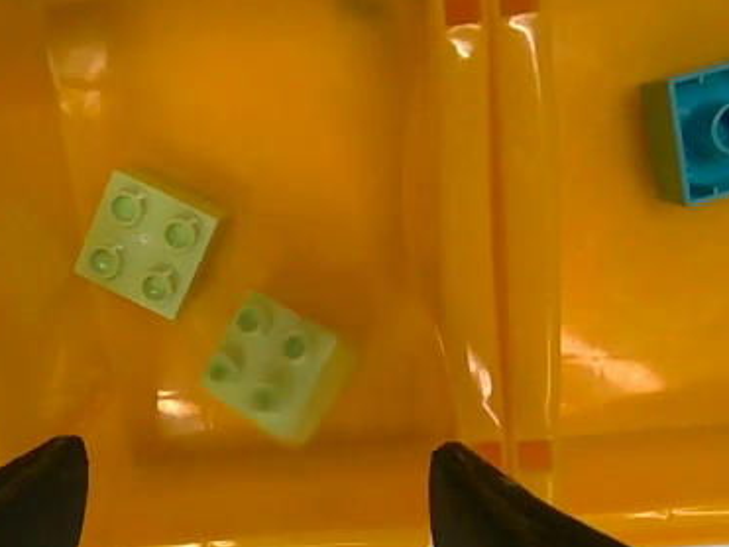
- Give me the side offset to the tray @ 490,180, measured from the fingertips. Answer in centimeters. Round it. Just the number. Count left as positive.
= -4
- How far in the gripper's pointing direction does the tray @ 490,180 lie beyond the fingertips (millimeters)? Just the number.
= 38
